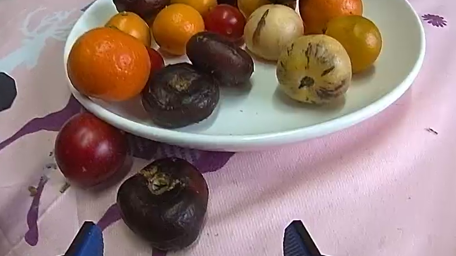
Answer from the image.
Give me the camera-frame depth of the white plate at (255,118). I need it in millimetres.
About 191mm
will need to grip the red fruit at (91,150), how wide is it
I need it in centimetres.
About 3.9cm
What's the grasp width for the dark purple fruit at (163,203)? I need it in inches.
About 1.6in
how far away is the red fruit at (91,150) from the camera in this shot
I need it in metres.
About 0.167m
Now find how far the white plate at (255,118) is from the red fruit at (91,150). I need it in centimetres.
About 9.1cm
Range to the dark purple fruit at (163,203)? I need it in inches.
About 5.8in
